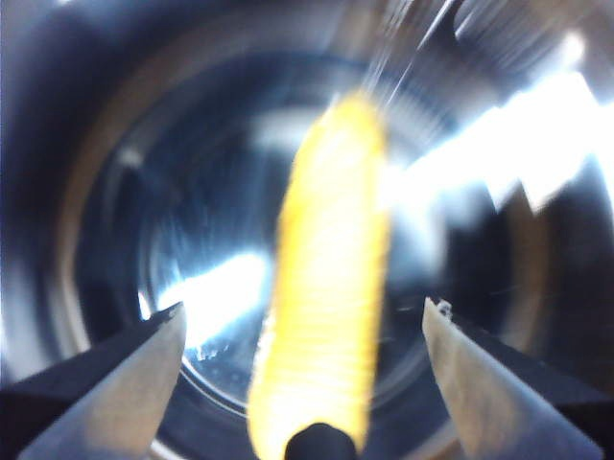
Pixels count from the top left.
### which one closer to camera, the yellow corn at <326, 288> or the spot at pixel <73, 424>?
the spot at pixel <73, 424>

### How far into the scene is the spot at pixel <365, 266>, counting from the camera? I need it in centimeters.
about 15.0 cm

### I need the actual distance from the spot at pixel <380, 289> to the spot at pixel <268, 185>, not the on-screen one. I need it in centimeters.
about 6.8 cm

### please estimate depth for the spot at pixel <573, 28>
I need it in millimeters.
about 126 mm

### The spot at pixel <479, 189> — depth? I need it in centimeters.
about 17.0 cm

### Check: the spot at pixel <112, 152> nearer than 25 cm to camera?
yes

